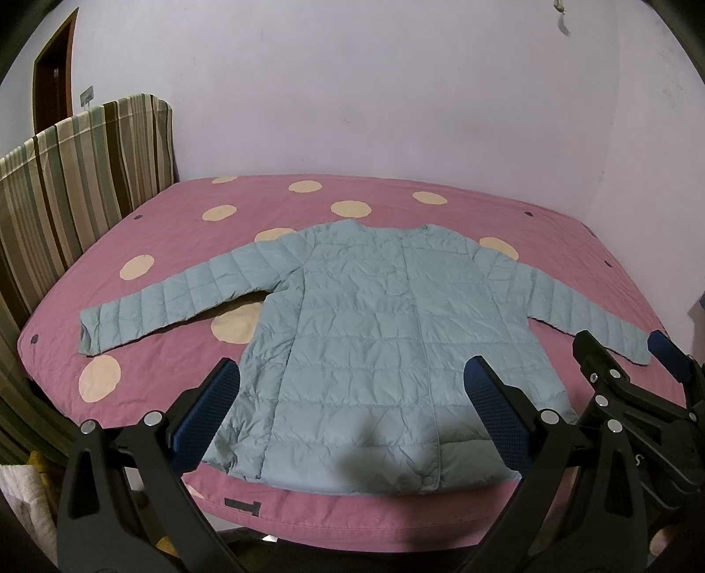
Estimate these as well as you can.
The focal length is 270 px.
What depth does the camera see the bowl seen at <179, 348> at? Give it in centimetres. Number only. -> not visible
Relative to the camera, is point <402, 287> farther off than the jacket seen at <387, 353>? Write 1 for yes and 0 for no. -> 1
